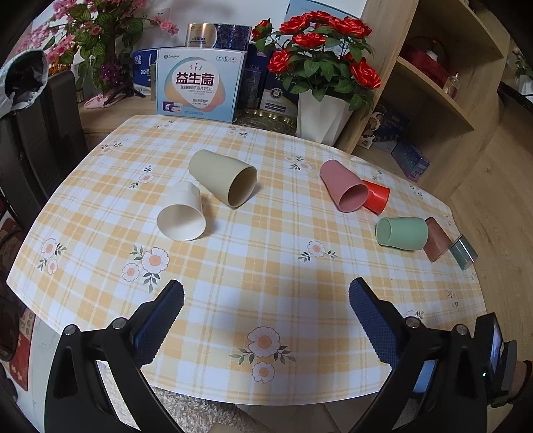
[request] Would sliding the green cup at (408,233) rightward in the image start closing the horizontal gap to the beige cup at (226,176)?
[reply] No.
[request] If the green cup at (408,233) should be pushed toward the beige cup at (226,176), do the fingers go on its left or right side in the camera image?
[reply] Right.
